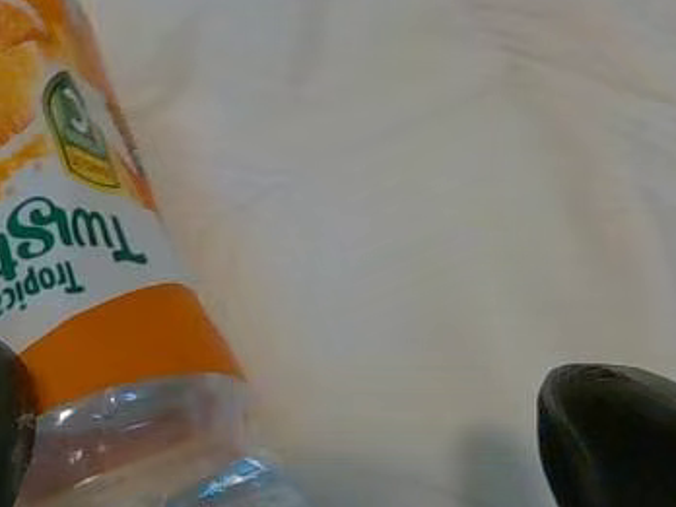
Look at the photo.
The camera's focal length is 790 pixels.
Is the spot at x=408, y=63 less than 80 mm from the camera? nope
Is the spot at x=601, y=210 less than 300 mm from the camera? yep
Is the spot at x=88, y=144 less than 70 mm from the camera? nope
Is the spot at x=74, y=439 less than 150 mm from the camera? yep
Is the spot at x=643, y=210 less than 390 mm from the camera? yep
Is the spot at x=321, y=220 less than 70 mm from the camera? nope
